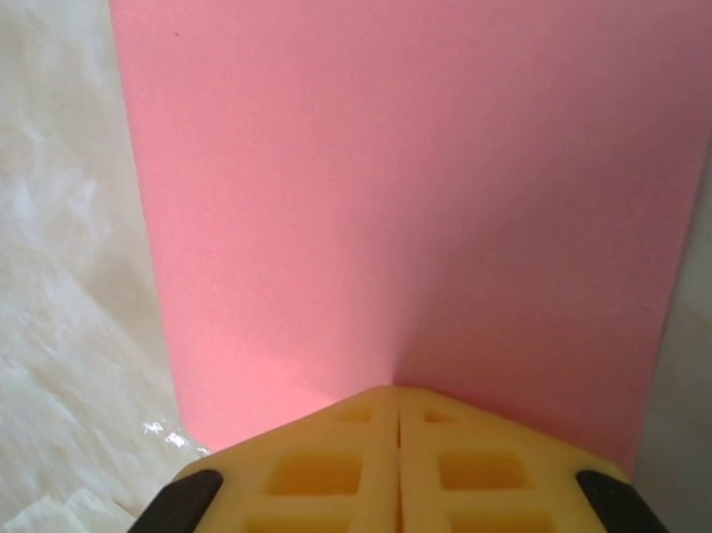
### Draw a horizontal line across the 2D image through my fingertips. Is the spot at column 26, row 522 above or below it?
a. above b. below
b

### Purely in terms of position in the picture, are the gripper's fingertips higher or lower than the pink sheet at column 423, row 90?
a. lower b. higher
a

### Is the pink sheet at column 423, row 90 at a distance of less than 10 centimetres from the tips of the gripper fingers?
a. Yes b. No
a

